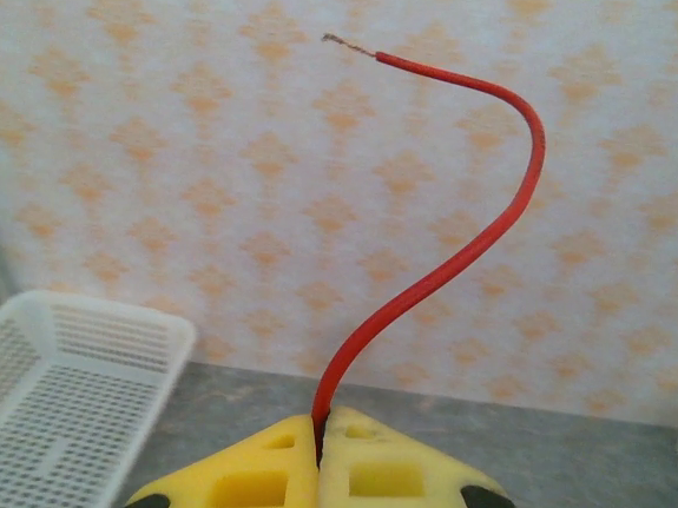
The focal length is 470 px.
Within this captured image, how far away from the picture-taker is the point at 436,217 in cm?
52.5

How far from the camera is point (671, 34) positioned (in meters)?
0.407

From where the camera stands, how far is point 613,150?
468 millimetres

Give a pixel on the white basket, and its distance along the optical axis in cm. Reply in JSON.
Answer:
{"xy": [58, 393], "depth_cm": 60.9}

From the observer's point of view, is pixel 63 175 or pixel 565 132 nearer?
pixel 565 132

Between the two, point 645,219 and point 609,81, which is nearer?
point 609,81

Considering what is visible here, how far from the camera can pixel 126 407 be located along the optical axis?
1.987 ft

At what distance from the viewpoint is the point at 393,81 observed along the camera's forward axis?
1.451 ft

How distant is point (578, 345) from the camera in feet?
2.045

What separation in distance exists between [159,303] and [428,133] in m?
0.417

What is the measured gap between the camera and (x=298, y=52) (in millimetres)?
431

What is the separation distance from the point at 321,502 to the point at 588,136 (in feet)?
1.618

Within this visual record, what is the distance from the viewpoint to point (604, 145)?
466mm

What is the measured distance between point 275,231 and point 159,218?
140 mm

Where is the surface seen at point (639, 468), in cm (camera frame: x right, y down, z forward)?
(41.2, 29.4, 63.9)

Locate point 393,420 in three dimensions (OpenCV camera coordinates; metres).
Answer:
(0.076, 0.234, 0.651)

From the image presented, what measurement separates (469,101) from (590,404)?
505 millimetres

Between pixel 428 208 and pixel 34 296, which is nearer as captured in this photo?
pixel 428 208
